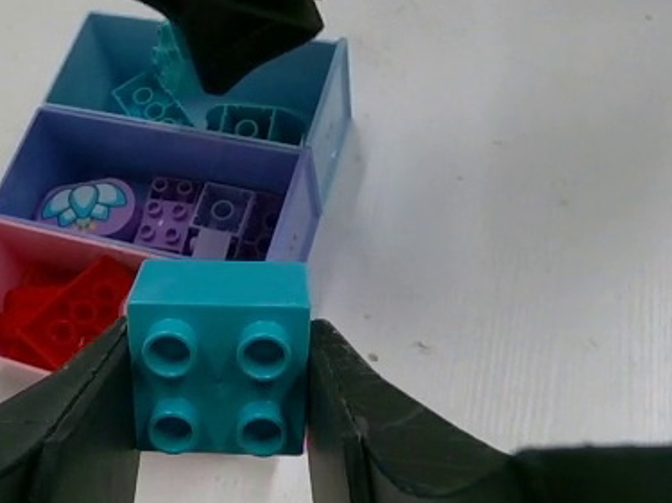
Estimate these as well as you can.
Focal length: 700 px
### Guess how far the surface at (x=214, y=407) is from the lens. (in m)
About 0.123 m

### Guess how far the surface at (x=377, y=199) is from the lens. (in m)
About 0.433 m

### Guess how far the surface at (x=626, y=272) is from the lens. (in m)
About 0.405 m

